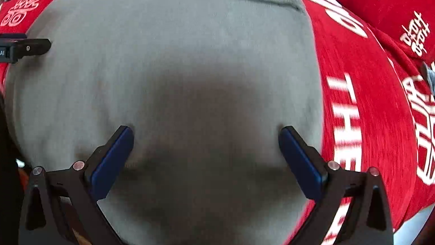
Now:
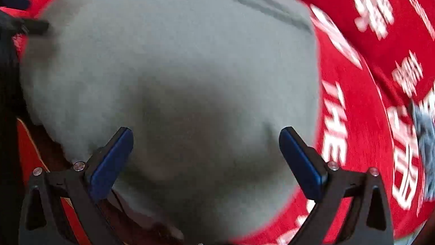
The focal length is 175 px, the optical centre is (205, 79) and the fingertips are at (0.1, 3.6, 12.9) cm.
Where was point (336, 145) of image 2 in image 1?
[349, 141]
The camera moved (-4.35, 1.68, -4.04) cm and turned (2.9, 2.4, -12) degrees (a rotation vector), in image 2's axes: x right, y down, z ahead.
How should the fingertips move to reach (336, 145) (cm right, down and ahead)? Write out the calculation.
Match in image 1: (349, 141)
Lens distortion: too large to triangulate
Depth by eye ≈ 14.1 cm
Right of the camera ≈ 14.3 cm
Down from the camera ≈ 7.3 cm
From the fingertips = (right, down, depth) - fingertips = (14.3, 7.3, 14.1) - (0.1, 3.6, 12.9) = (14.2, 3.7, 1.2) cm
Between the fingers? no
